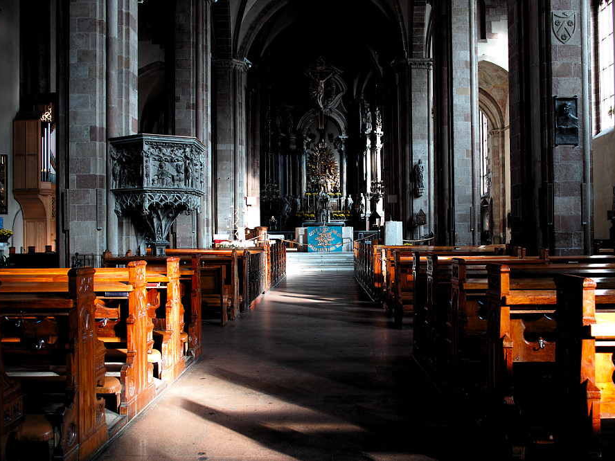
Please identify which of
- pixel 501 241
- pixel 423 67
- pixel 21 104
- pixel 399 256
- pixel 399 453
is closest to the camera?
pixel 399 453

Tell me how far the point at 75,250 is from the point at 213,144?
40.8ft

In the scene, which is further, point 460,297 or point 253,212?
point 253,212

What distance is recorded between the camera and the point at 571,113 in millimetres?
7419

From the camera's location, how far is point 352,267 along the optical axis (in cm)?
1875

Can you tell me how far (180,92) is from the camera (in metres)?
12.6

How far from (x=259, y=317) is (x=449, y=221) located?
6.60 meters

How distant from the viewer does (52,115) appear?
16.1 m

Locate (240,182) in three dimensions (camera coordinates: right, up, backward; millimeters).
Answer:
(-2605, 1879, -19866)

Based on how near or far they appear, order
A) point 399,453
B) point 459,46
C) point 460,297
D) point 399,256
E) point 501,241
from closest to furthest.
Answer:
point 399,453, point 460,297, point 399,256, point 459,46, point 501,241

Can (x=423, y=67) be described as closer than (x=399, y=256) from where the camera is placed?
No

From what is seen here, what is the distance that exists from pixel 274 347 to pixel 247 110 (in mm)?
20121

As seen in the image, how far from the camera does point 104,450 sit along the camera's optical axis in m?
2.98

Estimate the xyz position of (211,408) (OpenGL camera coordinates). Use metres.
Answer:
(-0.69, -1.29, -3.69)

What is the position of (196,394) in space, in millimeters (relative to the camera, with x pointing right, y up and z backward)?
(-876, -1298, -4022)

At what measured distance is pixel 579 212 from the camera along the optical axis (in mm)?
7358

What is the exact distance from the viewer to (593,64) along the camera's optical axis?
51.6 ft

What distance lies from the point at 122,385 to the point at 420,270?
297 centimetres

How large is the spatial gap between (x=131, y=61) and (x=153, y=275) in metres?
5.24

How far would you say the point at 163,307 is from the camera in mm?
5256

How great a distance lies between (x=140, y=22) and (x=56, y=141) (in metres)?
15.2

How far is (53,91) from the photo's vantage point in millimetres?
17940

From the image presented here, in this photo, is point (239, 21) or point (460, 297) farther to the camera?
point (239, 21)
